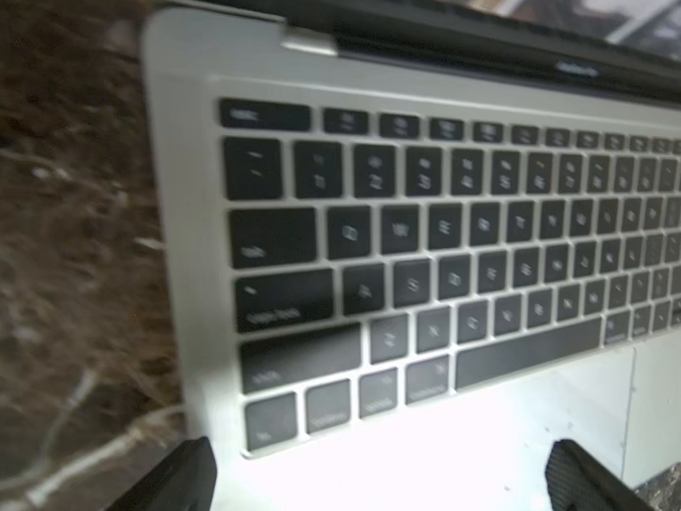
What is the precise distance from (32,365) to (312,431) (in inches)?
3.15

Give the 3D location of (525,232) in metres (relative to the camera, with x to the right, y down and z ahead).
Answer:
(0.078, -0.009, 0.138)

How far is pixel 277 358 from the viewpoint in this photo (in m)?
0.113

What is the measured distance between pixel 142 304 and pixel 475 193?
0.116 metres

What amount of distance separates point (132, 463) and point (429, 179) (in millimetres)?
127

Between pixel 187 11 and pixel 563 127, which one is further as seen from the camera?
pixel 563 127

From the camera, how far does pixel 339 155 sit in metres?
0.110

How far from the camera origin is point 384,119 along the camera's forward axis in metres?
0.112

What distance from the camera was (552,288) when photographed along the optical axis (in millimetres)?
147

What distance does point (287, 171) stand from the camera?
106mm

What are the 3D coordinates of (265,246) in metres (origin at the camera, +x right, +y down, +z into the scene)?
(-0.022, -0.002, 0.108)

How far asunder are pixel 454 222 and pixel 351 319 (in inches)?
2.01

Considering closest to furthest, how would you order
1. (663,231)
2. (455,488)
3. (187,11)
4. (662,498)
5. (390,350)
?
(187,11) < (390,350) < (455,488) < (663,231) < (662,498)

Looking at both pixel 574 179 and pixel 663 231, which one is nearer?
pixel 574 179

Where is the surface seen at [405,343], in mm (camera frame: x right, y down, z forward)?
(25, 31, 127)

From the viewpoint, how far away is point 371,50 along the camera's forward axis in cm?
11.0

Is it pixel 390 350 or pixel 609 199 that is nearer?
pixel 390 350

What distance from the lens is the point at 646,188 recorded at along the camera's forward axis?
159 millimetres

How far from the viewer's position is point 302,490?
123 mm

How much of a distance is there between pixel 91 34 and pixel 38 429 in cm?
9.8

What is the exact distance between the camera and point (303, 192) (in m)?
0.108

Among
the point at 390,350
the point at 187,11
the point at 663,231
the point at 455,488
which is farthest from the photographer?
the point at 663,231

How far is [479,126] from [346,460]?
126 mm
